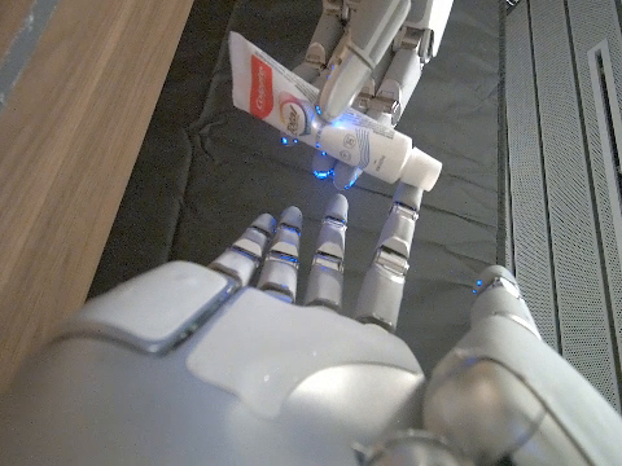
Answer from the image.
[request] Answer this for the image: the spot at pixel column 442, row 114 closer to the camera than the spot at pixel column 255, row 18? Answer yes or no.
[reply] No.
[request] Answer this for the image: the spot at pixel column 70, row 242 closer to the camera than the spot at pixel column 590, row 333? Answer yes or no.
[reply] Yes.
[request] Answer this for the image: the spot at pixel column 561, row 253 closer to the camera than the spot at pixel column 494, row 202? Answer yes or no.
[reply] No.
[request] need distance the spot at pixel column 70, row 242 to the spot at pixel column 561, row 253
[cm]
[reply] 161.6
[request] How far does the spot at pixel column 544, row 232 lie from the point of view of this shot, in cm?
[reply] 124.8
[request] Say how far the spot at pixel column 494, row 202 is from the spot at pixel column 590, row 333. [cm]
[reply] 77.3
